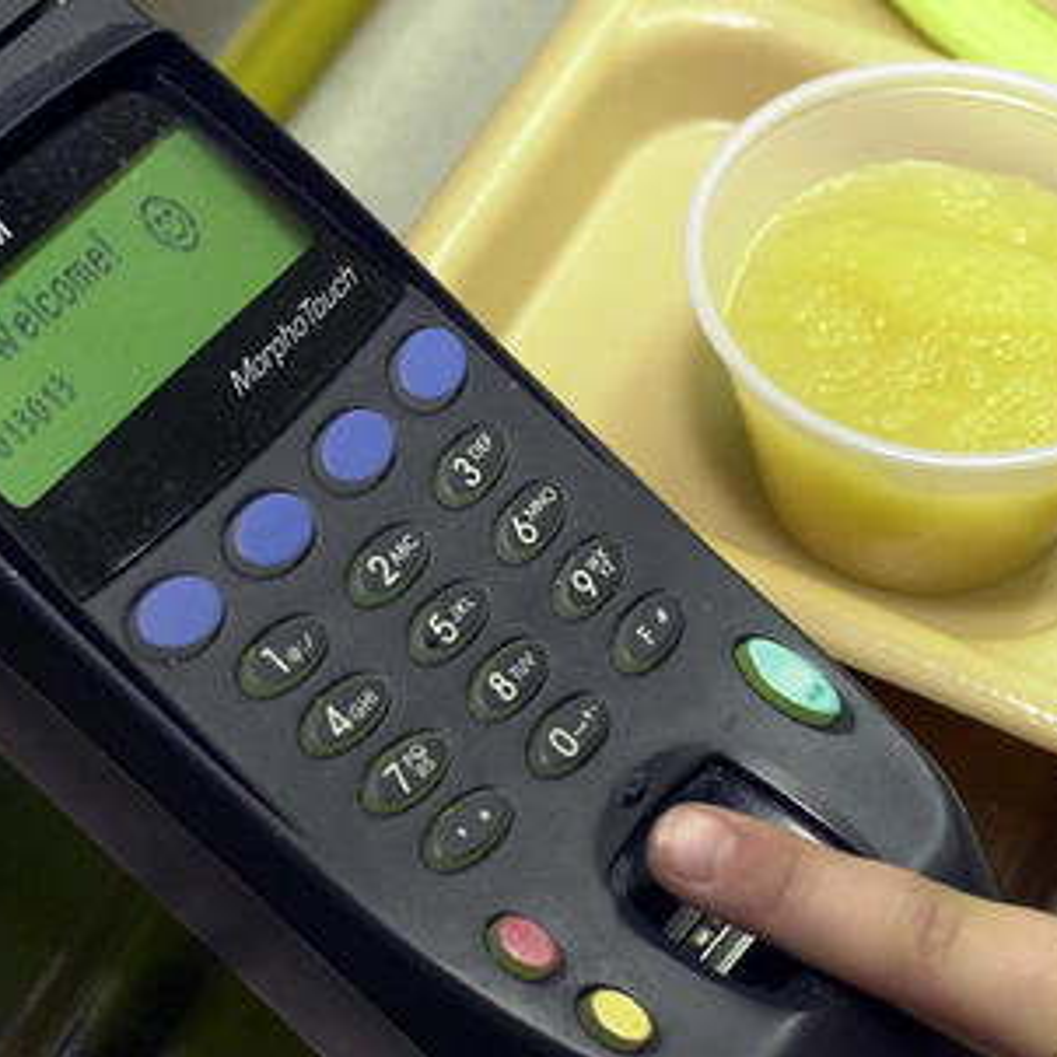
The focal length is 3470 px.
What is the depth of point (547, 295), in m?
0.486
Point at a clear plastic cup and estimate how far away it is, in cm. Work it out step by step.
Pixel: (925, 484)
Edge pixels: (897, 589), (988, 71)
Size in pixels = sqrt((988 - 897)^2 + (589 - 71)^2) = 526 px
Real size: about 7.0 cm
Distance = focal length * real size / size in pixels = 3470 * 7.0 / 526 = 46.2 cm
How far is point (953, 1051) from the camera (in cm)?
39.2
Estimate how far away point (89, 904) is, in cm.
44.2
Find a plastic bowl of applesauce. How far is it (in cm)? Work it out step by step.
Pixel: (946, 313)
Edge pixels: (841, 565), (1037, 82)
Size in pixels = sqrt((1037 - 841)^2 + (565 - 82)^2) = 521 px
Real size: about 7.0 cm
Distance = focal length * real size / size in pixels = 3470 * 7.0 / 521 = 46.6 cm
